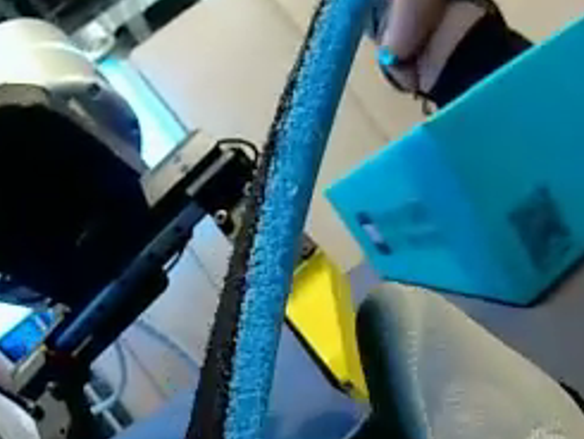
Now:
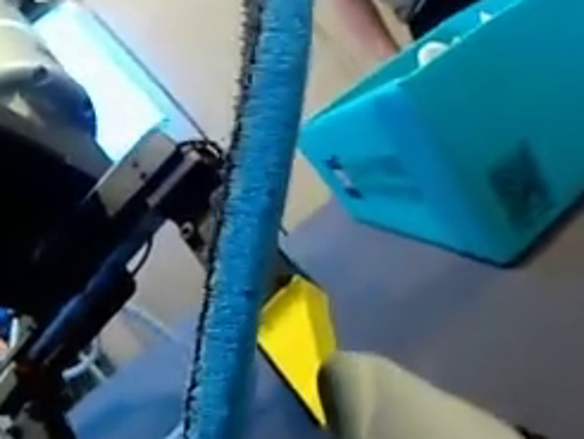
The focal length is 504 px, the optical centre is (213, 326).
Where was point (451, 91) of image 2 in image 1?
[476, 131]
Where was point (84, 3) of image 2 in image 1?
[131, 62]
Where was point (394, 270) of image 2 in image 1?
hidden
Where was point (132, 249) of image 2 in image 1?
[168, 246]
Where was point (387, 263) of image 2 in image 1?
hidden
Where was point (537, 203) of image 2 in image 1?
[557, 244]
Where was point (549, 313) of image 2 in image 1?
[568, 343]
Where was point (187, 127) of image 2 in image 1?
hidden
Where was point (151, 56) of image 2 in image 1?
[192, 119]
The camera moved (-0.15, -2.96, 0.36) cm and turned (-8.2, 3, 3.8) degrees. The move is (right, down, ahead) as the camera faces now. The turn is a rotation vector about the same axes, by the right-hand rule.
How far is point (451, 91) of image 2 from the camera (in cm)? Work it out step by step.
Same point in image 1: (476, 131)
Lens distortion: too large to triangulate
Depth ~ 25.7 cm
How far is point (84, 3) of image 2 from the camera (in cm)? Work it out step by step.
Same point in image 1: (131, 62)
Lens distortion: too large to triangulate
Depth ~ 171.8 cm
